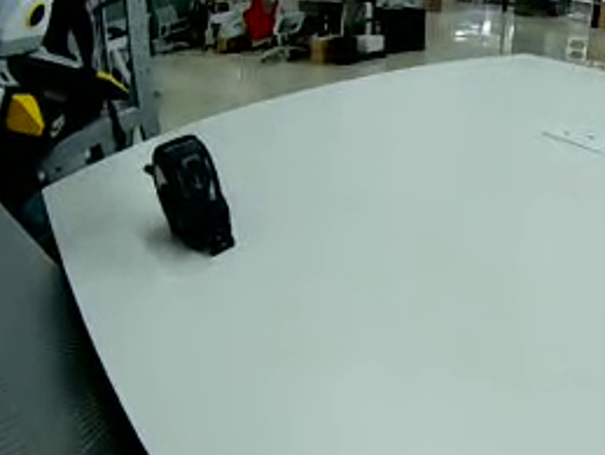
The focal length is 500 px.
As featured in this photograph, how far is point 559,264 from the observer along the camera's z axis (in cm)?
33.6

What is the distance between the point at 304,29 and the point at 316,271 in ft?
16.808

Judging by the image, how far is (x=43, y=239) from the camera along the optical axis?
60.1 cm

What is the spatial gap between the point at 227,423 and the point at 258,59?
540.0 cm

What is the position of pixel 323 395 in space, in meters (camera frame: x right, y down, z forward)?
(0.009, 0.092, 0.263)

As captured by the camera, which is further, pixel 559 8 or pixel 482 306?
pixel 559 8

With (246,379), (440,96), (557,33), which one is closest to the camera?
(246,379)

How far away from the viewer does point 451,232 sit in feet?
1.301

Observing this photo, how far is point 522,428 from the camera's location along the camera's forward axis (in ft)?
0.714

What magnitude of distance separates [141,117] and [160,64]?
207.97 inches

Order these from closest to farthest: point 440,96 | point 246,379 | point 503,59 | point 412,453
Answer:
point 412,453 → point 246,379 → point 440,96 → point 503,59

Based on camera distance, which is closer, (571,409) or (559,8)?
(571,409)

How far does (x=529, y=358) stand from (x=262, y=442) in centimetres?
16.1

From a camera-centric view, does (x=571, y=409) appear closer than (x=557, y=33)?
Yes

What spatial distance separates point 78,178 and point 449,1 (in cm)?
627.6

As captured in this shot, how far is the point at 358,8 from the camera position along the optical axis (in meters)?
4.749

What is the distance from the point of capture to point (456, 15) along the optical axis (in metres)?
5.619

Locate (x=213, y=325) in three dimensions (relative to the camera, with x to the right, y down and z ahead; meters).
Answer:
(-0.063, 0.064, 0.333)

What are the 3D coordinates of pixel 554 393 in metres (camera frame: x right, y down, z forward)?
(0.136, 0.090, 0.233)

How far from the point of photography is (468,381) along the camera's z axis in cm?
25.3

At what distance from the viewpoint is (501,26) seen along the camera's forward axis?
5.075m

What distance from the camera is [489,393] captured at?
0.795 feet

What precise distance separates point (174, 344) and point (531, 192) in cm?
35.3
